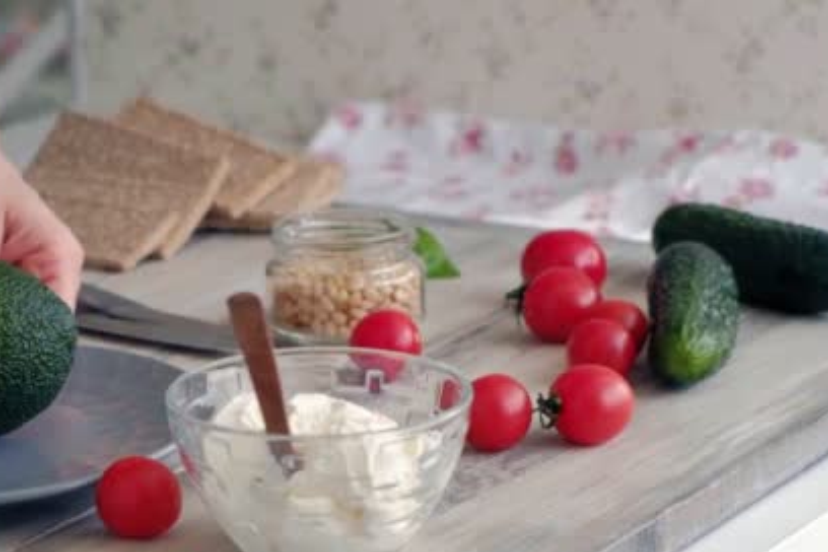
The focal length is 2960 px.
(1) Depth estimate for the crispbread cracker at pixel (122, 189), please. (Unit: m)
Solution: 1.67 metres
(2) How far off is the glass bowl at pixel (325, 457) from whoever took this picture? (Unit: m)
Solution: 1.11 metres
(3) Please give distance of the surface at (408, 279) from the spoon in bowl at pixel (262, 372). (Unit: m)
Solution: 0.35 metres
(4) What distance separates the cucumber at pixel (776, 258) from the camera? (Unit: m)
Solution: 1.46 metres
(5) What is the direct line distance between the crispbread cracker at pixel (122, 189) and the cucumber at pixel (776, 258)? (Unit: m)
Solution: 0.40 metres
(6) What is the depth value of the surface at (684, 266)? (Unit: m)
Solution: 1.40 metres
